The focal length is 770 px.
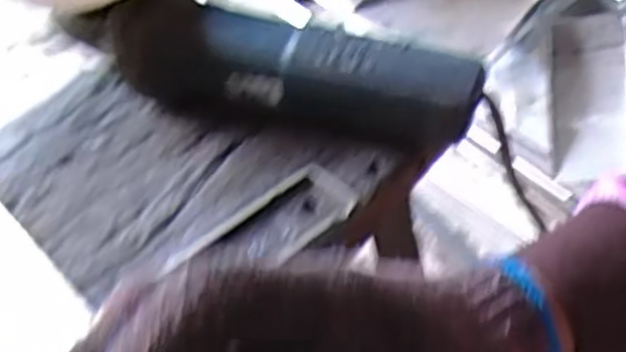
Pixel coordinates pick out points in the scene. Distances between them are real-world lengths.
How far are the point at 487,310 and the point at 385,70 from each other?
21.6 cm

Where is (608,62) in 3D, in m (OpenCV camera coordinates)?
(0.409, -0.159, 1.027)

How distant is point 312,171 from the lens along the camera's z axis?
18.24 inches

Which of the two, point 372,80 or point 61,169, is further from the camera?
point 61,169

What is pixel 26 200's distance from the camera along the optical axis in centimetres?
49.7

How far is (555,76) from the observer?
1019 millimetres

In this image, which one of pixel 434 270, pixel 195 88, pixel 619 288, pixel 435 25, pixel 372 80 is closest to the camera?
pixel 619 288

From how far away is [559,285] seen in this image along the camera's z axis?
0.893 ft

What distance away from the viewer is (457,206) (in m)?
0.927

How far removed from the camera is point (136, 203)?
48.2 cm

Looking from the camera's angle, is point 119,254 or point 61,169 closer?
point 119,254

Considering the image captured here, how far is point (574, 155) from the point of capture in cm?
89.6

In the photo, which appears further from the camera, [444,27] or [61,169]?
[444,27]

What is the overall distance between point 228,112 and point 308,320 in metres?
0.313

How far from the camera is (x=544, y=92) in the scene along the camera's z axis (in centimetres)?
101.5

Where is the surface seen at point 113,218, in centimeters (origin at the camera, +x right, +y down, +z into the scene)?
(-11.5, 2.5, 47.5)

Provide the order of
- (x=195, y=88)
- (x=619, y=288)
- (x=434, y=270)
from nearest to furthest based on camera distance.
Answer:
(x=619, y=288) → (x=195, y=88) → (x=434, y=270)

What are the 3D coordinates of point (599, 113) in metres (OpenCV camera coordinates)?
(0.363, -0.081, 0.941)

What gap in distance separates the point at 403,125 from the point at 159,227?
0.154 meters

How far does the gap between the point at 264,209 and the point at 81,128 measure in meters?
0.162

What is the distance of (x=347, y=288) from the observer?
0.227 metres

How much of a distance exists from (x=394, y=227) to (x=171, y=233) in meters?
0.135

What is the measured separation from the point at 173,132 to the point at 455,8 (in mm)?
774
